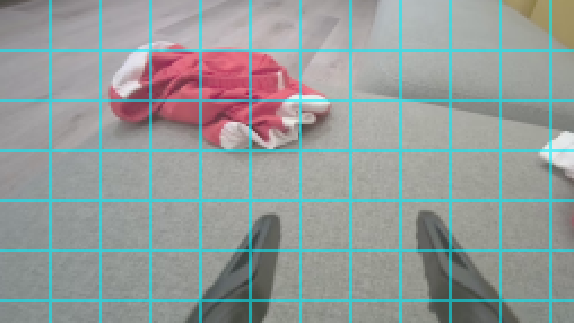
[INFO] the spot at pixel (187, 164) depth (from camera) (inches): 11.5
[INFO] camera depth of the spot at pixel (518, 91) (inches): 22.0
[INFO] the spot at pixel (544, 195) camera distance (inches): 10.2
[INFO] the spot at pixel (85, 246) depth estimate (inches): 8.9
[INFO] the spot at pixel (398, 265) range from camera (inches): 8.1
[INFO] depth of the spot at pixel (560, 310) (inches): 6.9
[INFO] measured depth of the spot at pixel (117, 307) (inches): 7.6
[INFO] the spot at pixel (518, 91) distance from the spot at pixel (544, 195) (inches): 15.2
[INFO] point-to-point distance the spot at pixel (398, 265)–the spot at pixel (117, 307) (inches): 6.3
